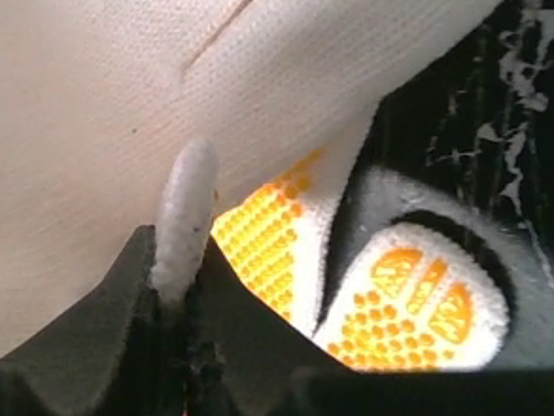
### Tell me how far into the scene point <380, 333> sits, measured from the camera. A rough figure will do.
around 17 cm

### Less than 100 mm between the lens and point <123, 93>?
no

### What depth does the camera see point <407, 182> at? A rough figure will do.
around 15 cm

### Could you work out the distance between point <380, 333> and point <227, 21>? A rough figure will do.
around 8 cm

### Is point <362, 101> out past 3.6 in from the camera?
yes

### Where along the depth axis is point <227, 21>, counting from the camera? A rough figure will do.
around 14 cm

